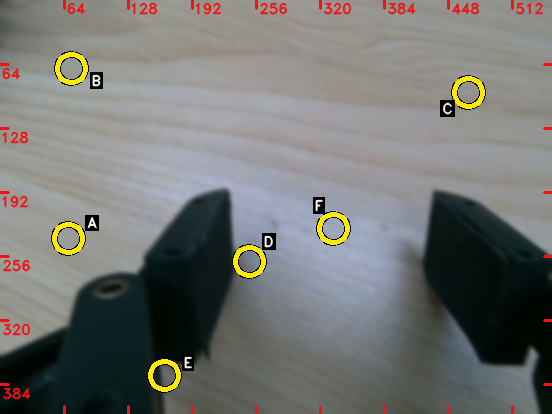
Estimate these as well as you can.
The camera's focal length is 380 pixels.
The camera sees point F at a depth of 112 millimeters.
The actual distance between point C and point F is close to 78 millimeters.
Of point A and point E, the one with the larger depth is point A.
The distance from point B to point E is 125 millimeters.
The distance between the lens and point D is 108 millimeters.
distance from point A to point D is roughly 55 millimeters
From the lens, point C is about 136 millimeters away.
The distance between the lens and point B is 152 millimeters.
